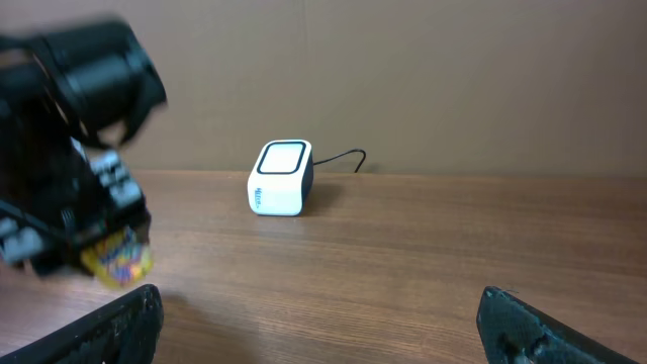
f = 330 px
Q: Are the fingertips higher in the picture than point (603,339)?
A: Yes.
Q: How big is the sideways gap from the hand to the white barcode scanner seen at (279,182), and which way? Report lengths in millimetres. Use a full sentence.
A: The lateral offset of the white barcode scanner seen at (279,182) from the gripper fingertips is 65 millimetres to the left.
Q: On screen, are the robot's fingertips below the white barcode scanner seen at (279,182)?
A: Yes.
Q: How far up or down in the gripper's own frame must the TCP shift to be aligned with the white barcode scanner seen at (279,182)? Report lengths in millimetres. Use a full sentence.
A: The up/down offset of the white barcode scanner seen at (279,182) from the tool axis, in the gripper frame, is 140 millimetres down.
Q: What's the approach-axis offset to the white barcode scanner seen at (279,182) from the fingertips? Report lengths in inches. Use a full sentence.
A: The along-axis distance from the fingertips to the white barcode scanner seen at (279,182) works out to 15.2 inches.
